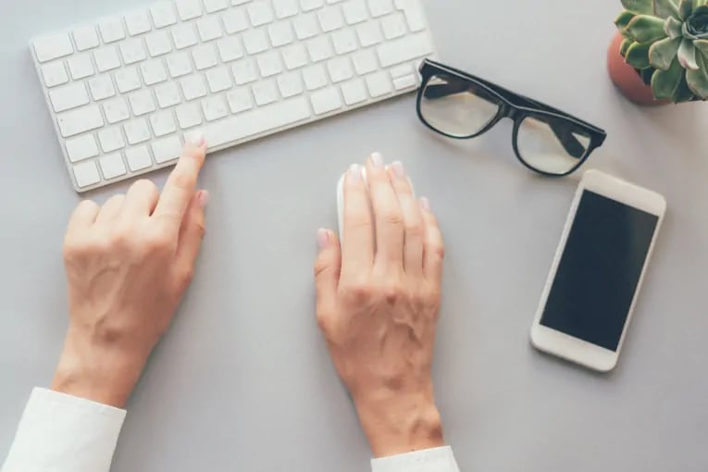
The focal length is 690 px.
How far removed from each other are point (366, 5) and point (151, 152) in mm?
269

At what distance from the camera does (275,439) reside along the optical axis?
27.7 inches

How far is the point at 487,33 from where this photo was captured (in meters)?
0.76

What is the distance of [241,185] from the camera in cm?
72

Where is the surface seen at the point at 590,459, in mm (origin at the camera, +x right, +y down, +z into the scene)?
(254, 241, 747)

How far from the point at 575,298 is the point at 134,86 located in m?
0.51

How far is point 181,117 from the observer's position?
0.70m

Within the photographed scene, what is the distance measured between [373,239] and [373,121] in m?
0.13

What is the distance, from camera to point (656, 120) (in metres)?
0.77

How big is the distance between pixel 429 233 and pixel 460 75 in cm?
17

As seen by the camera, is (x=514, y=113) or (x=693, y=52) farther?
(x=514, y=113)

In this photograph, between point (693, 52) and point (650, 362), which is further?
point (650, 362)

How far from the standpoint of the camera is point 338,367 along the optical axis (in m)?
0.71

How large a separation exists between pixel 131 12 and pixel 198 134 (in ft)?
0.47

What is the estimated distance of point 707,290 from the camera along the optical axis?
768mm

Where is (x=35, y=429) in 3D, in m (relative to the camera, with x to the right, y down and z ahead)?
(-0.30, 0.18, 0.66)

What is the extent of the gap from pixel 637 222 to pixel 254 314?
419 mm

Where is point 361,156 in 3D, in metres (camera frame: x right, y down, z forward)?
(0.01, -0.08, 0.74)

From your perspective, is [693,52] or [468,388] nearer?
[693,52]

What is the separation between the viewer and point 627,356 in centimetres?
76

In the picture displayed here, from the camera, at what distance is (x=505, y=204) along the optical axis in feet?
2.45
